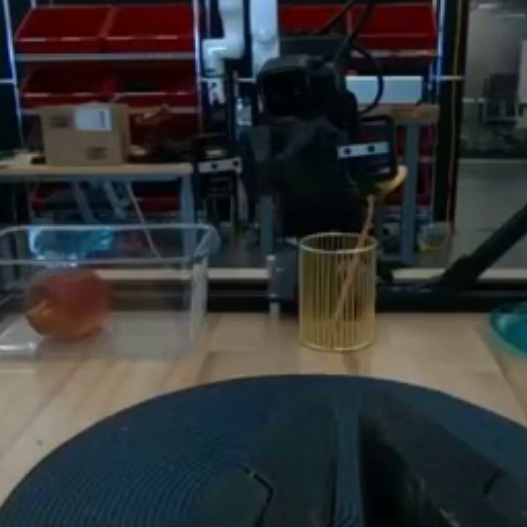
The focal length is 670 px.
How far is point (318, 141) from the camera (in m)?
0.57
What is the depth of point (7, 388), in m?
0.59
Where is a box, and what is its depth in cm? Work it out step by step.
Position in the image: (83, 128)
Endpoints: (44, 134), (128, 134)
Span in pixels = 128 - 44 = 84 px
Physical span ≈ 35.4 cm
Depth = focal length × physical span / span in pixels = 670 × 35.4 / 84 = 282.4 cm
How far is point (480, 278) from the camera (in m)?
0.81
